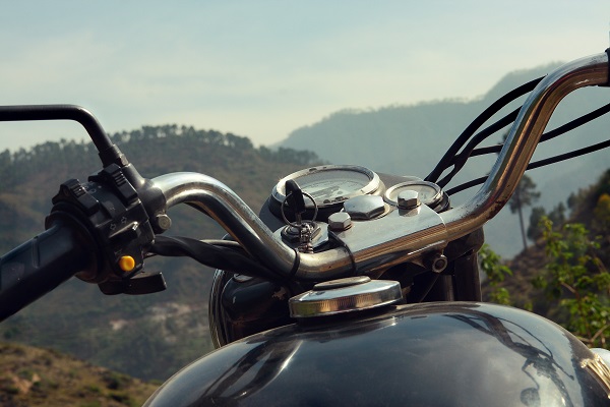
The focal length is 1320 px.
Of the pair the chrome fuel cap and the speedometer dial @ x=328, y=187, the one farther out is the speedometer dial.
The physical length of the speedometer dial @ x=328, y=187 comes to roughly 10 cm.
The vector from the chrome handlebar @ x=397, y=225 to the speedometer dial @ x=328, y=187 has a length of 14 cm.
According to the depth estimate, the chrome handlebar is 107 cm from the camera.
